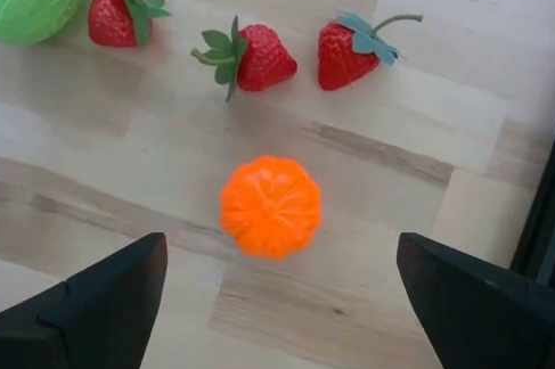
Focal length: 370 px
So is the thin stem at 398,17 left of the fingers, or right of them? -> right
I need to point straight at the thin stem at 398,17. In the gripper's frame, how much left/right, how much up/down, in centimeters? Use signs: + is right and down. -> [6.7, -7.1]
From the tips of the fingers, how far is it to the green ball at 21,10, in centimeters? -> 16.9
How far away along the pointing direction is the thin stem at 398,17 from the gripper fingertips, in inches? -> 5.0
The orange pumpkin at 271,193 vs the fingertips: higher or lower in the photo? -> higher
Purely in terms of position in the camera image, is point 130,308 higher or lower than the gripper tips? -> lower
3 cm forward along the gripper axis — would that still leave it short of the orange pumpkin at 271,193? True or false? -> true
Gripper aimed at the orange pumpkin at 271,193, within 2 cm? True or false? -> true
